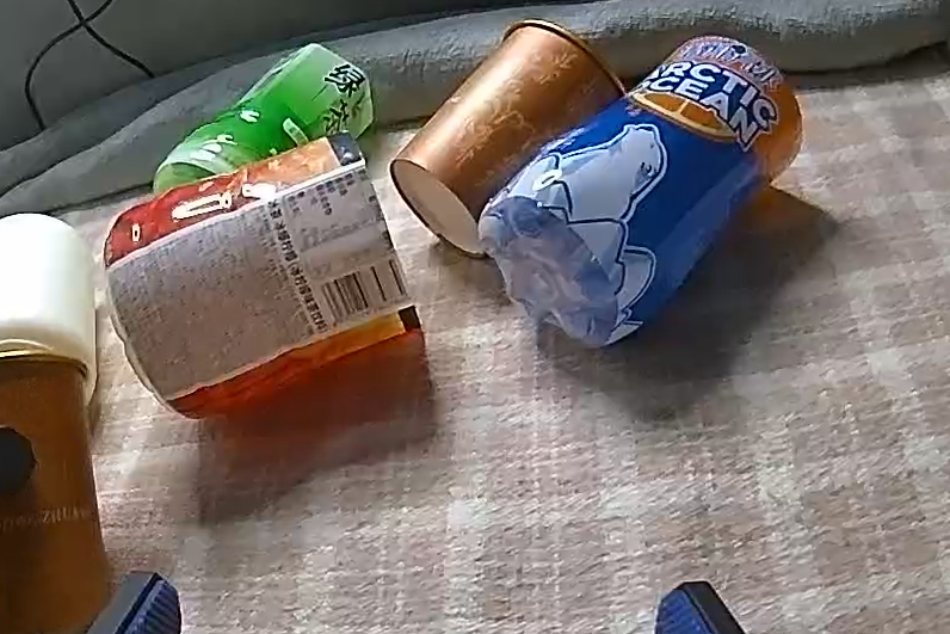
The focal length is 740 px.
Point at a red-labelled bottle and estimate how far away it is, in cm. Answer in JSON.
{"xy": [264, 279], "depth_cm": 22.8}
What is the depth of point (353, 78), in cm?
36.4
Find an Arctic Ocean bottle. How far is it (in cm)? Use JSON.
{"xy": [628, 202], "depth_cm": 20.7}
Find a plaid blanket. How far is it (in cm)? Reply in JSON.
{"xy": [825, 500], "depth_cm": 18.4}
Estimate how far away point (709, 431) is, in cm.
21.2
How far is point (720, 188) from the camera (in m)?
0.225
